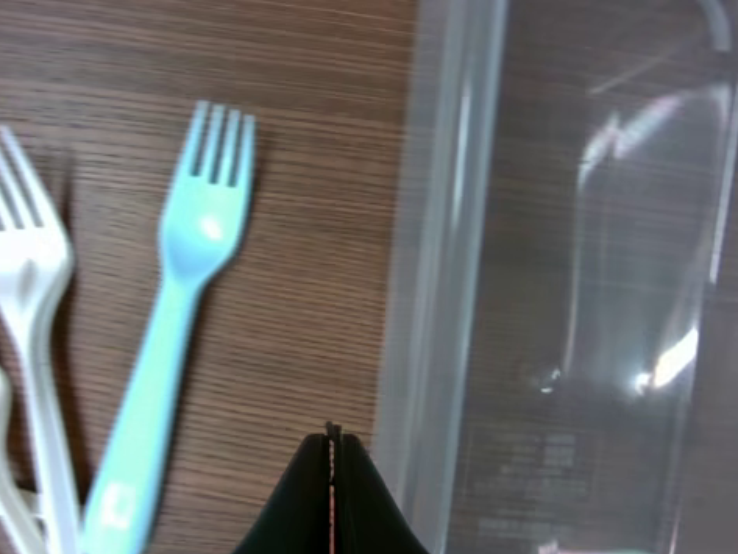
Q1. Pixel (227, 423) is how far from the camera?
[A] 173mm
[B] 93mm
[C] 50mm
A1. [A]

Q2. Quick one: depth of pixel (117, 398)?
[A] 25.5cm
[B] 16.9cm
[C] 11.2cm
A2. [B]

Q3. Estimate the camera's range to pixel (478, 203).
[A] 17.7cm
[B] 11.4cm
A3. [A]

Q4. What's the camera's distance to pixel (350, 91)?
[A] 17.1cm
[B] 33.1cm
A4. [A]

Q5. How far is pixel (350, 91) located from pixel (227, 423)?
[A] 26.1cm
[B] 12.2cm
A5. [B]

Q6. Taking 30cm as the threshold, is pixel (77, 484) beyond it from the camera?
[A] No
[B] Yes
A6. [A]

